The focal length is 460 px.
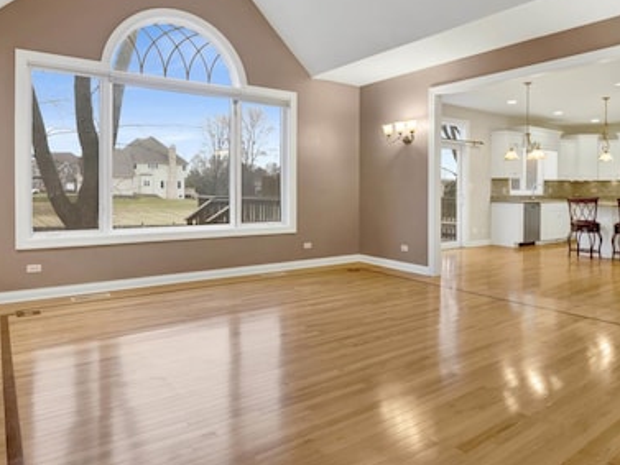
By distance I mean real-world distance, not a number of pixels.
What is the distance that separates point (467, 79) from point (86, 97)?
440 centimetres

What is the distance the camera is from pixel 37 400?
269 cm

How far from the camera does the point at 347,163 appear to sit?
701 cm

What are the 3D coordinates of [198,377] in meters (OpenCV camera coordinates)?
(-0.67, 0.87, 2.94)

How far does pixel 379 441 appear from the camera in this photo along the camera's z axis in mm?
2131

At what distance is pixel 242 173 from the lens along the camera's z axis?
6.28 meters

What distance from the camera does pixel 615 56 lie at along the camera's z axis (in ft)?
12.8

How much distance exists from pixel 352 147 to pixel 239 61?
7.09 ft

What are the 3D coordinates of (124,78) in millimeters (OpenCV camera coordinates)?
(-2082, -1771, 5227)

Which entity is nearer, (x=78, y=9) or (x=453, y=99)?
(x=78, y=9)

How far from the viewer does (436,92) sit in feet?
18.9

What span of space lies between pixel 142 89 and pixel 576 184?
10137 mm

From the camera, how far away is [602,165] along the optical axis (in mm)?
9850

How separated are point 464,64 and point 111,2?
4132mm

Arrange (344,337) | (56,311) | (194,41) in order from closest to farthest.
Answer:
(344,337) → (56,311) → (194,41)

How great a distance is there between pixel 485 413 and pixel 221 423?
133 centimetres

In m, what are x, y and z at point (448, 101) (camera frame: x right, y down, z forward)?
(2.62, -2.49, 8.22)

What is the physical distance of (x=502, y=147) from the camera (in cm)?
920

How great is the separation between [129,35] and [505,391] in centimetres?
519

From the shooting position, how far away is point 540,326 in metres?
3.78

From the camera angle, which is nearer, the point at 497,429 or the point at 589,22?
the point at 497,429

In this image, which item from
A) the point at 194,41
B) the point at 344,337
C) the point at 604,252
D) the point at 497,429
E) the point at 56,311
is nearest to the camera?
the point at 497,429
